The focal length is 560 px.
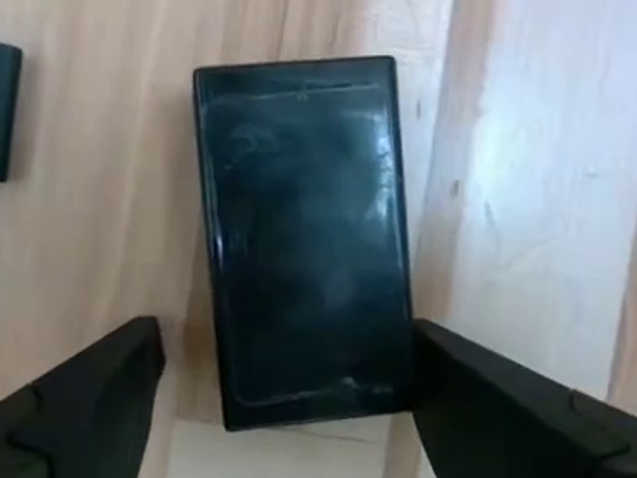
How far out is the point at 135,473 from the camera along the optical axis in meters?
0.087

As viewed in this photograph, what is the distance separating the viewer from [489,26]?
0.109 m

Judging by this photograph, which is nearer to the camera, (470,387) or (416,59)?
(470,387)

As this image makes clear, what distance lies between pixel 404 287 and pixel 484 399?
0.068 feet

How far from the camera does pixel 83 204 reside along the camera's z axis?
0.096m

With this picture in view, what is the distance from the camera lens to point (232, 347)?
0.288 feet

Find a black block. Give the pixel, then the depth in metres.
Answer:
(302, 242), 0.089 metres

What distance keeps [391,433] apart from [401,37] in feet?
0.241

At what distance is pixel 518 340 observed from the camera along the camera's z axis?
0.113 meters

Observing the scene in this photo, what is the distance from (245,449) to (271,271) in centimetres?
3.8

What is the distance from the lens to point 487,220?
0.110m

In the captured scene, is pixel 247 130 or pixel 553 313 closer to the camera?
pixel 247 130

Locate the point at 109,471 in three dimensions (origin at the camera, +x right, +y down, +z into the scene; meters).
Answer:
(-0.029, 0.032, 0.073)

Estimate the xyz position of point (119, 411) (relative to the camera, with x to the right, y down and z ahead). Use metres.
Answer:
(-0.028, 0.025, 0.077)

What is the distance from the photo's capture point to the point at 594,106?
113mm

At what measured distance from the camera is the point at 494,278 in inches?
4.38
